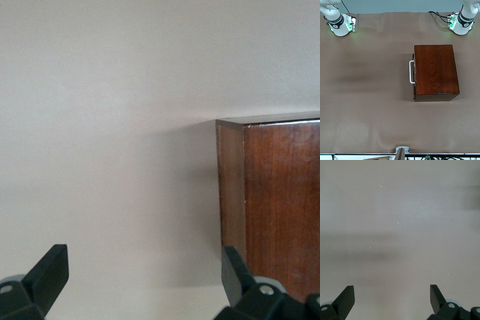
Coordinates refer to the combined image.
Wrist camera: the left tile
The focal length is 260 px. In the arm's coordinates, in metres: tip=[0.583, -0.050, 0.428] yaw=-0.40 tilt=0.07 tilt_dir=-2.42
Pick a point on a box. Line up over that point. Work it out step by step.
Box: pixel (308, 212)
Going straight down, the gripper lands at: (162, 159)
Gap right in the image ~ 0.221 m
Gap up in the image ~ -0.052 m
Image right, in the arm's axes = (cos(yaw), sin(yaw)) = (cos(-0.40), sin(-0.40)) = (0.921, -0.389)
Image up, in the arm's axes = (-sin(yaw), cos(yaw)) = (0.389, 0.921)
Move = gap right * image right + gap up * image up = 0.221 * (0.921, -0.389) + (-0.052) * (0.389, 0.921) = (0.183, -0.134) m
Target = tip + move = (0.583, -0.050) + (0.183, -0.134) = (0.766, -0.184) m
Distance to move = sqrt(0.183**2 + (-0.134)**2) = 0.227 m
Lined up before the move (within 0.02 m)? 0.227 >= 0.02, so no
